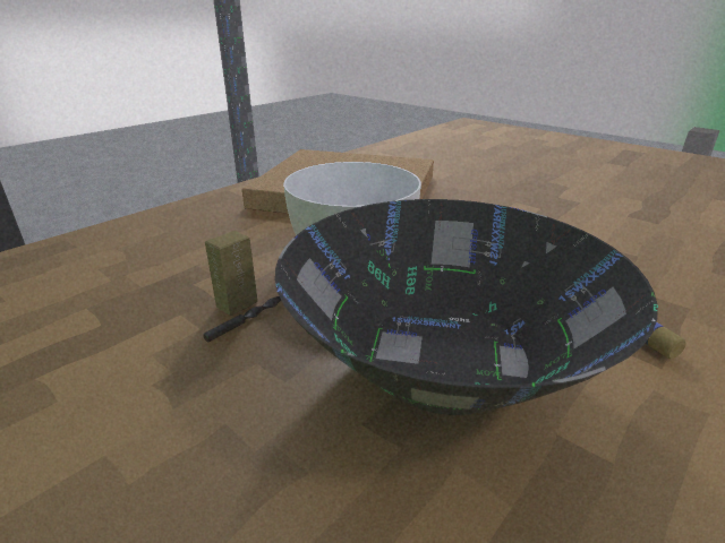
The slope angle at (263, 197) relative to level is 89 deg.
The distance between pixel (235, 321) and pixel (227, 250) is 4 cm.
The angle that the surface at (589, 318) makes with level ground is 53 deg.
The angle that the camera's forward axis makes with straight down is 61 deg.
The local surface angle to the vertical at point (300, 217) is 7 deg.
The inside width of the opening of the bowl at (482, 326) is 18 cm.
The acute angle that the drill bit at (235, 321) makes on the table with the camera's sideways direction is 49 deg.
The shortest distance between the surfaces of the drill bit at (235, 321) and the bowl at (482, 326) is 6 cm.
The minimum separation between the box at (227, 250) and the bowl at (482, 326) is 5 cm.
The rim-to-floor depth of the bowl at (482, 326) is 6 cm.
